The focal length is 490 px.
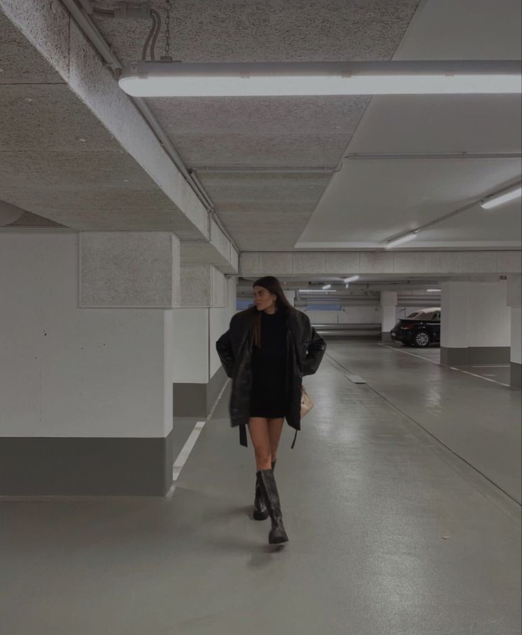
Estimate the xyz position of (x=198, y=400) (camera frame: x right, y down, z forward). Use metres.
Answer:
(-0.89, 1.17, 6.98)

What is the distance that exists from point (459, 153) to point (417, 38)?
6.13ft

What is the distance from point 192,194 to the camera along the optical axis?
3803mm

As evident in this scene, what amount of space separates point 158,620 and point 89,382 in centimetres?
199

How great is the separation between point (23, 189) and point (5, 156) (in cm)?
54

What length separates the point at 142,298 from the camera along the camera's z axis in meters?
3.89

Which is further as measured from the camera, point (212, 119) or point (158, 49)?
point (212, 119)

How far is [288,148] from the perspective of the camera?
2945 mm

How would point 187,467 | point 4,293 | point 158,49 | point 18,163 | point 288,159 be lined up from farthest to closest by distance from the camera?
point 187,467 > point 4,293 > point 288,159 > point 18,163 > point 158,49

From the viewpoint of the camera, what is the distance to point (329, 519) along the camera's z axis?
344 centimetres

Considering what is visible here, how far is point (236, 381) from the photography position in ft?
10.4

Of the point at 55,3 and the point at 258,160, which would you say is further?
the point at 258,160

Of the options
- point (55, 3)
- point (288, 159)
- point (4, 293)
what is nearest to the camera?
point (55, 3)

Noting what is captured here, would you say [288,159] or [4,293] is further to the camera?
[4,293]

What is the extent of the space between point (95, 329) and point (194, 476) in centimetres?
157

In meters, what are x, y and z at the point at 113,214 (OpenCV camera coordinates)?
(-0.97, -0.68, 3.24)

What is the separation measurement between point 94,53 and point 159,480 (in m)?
3.09

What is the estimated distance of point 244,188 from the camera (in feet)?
13.2

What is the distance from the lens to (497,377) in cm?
1126

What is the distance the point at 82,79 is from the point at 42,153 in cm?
58

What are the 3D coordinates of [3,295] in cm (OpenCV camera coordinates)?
(-203, -18, 387)

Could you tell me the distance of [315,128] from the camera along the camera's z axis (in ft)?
8.53

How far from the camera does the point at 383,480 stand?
4293 millimetres
